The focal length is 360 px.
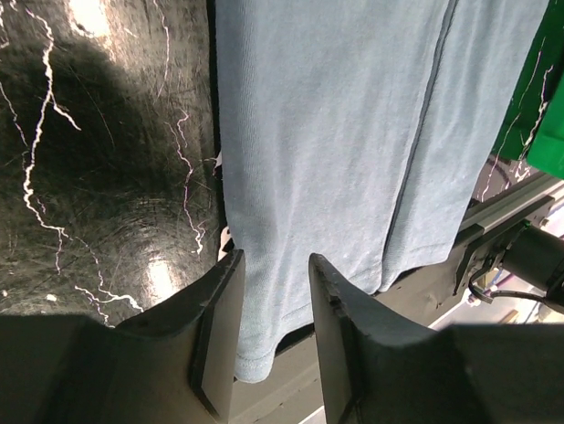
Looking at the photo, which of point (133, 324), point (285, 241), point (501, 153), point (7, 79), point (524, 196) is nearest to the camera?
point (133, 324)

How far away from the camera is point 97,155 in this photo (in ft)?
0.408

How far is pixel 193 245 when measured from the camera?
0.551 ft

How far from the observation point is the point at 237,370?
0.681 ft

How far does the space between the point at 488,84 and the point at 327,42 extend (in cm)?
14.3

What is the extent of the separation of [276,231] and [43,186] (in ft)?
0.322

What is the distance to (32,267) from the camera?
0.129 m

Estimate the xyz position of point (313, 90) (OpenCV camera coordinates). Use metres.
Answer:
(0.014, -0.055, 0.161)

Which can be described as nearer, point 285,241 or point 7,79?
point 7,79

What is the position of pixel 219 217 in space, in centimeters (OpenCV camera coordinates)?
(-3.0, 0.3, 16.9)

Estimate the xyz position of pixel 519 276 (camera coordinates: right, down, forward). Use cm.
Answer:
(28.3, 7.7, 41.8)

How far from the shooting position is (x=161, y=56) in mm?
122

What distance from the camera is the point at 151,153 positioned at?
0.135 metres

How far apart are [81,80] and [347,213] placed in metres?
0.153

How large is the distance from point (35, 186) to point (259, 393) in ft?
0.716

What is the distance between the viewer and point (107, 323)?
0.159m

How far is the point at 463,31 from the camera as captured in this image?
0.642 feet

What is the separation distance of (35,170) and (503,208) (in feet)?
1.427

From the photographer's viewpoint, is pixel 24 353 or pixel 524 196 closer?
pixel 24 353

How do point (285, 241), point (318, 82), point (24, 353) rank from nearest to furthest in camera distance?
point (24, 353) < point (318, 82) < point (285, 241)

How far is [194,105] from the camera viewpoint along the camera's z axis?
13.7 cm

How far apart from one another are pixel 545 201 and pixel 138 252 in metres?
0.506

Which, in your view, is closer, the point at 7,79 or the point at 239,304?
the point at 7,79
